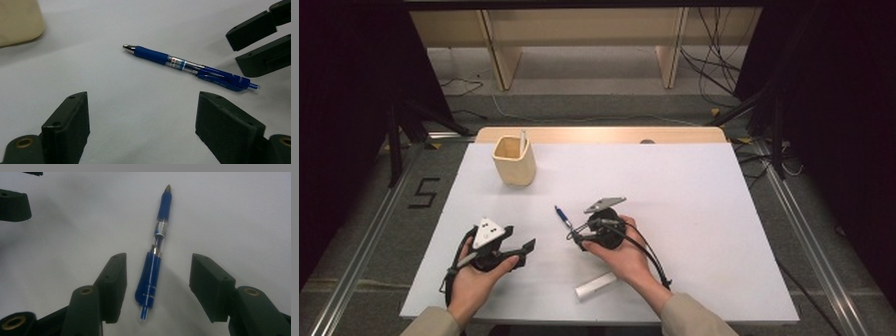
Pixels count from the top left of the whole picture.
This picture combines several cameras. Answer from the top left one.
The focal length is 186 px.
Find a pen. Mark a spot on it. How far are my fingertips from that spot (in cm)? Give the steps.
Where the fingertips would meet: at (143, 103), depth ≈ 11.4 cm
Pen: at (186, 67), depth ≈ 20.4 cm
Ahead = object depth − fingertip depth = 20.4 − 11.4 = 9.0 cm
Right of the fingertips ≈ 5.5 cm
Down from the fingertips ≈ -3.5 cm
Straight-line distance = √(ahead² + right² + down²) = √(9.0² + 5.5² + (-3.5)²) = 11.1 cm
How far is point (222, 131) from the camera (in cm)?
8.0
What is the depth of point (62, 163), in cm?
7.0
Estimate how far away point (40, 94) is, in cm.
18.1
